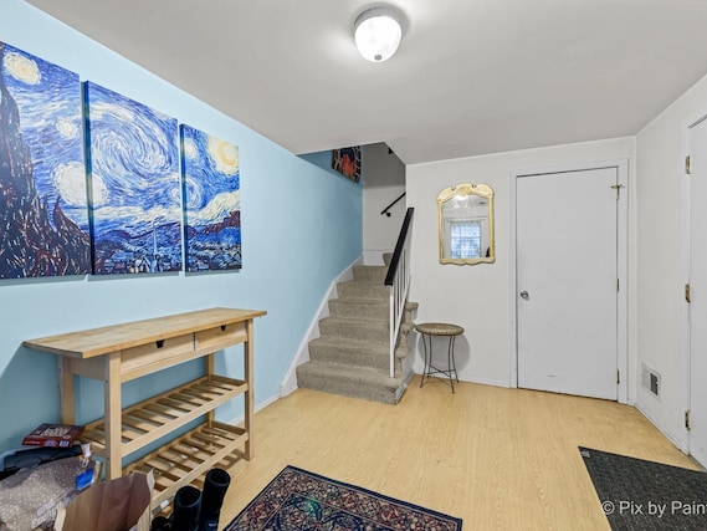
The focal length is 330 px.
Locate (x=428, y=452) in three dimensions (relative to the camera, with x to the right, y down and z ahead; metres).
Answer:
(0.47, 1.18, 2.07)

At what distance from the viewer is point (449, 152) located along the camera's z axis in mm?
3114

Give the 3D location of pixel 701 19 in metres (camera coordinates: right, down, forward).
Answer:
(1.46, -1.04, 1.39)

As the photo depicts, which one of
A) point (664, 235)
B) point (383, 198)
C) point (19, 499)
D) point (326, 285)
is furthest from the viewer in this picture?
point (383, 198)

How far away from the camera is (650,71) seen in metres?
1.79

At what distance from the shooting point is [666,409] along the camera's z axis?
2.25 metres

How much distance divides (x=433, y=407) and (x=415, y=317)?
1012 mm

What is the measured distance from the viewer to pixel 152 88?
177 centimetres

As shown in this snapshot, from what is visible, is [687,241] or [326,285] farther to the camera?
[326,285]

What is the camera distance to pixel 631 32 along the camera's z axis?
57.8 inches

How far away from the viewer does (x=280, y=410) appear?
261 cm

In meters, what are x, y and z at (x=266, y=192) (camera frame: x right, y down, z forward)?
(-0.71, -0.60, 2.63)

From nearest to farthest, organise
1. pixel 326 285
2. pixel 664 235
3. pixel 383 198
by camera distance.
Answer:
1. pixel 664 235
2. pixel 326 285
3. pixel 383 198

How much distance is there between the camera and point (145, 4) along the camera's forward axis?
1.28 m

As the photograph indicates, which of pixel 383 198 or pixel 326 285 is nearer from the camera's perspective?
pixel 326 285

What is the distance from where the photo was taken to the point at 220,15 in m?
1.34

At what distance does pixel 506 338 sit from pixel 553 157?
5.66 feet

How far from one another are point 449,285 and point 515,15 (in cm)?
239

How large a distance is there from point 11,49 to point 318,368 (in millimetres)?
2749

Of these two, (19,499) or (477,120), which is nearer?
(19,499)

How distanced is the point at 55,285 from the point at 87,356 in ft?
1.59

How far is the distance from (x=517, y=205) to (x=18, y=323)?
350 centimetres

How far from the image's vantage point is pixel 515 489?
5.68ft
